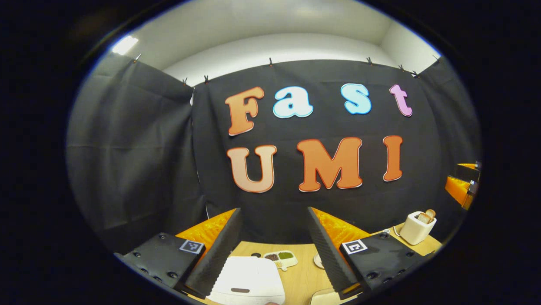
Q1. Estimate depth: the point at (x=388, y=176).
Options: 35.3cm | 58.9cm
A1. 58.9cm

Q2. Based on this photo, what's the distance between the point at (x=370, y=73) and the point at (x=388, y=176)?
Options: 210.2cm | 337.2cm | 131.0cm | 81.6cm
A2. 81.6cm

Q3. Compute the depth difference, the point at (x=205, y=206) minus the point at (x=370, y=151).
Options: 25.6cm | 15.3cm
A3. 25.6cm

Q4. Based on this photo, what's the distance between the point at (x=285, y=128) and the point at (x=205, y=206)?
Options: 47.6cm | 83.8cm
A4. 83.8cm

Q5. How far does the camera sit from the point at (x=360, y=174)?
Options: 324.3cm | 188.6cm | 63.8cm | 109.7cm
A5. 63.8cm

